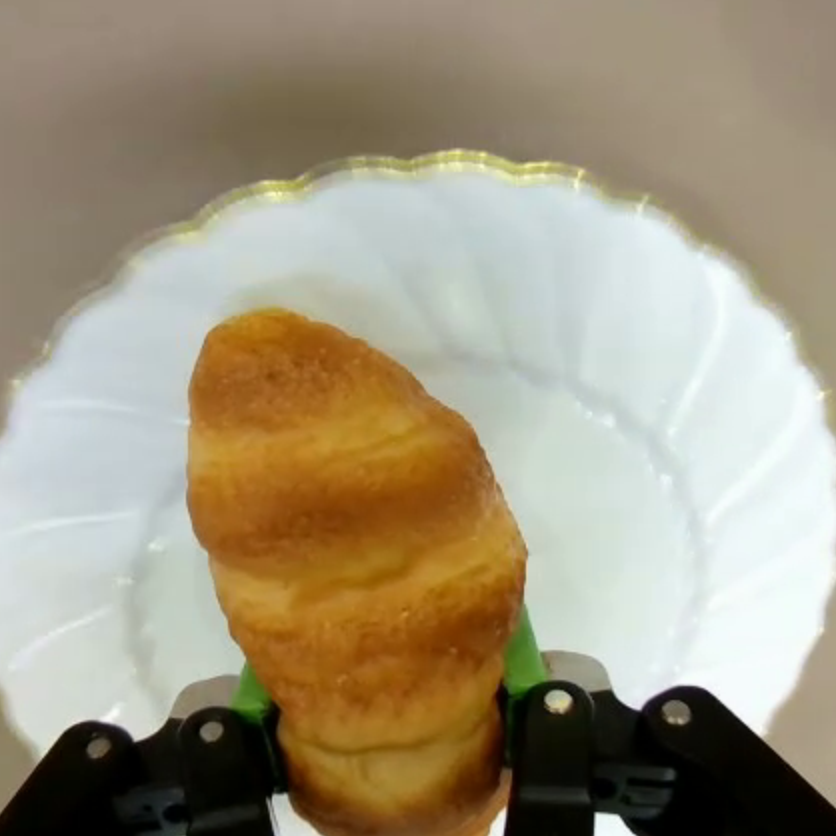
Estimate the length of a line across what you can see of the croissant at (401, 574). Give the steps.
Physical span ≈ 4.7 cm
Opposite edges: (234, 636), (517, 532)
Apparent span = sqrt((517 - 234)^2 + (636 - 532)^2) = 302 px
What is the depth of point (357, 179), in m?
0.124
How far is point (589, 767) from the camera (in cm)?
8.6
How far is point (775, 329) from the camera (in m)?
0.136
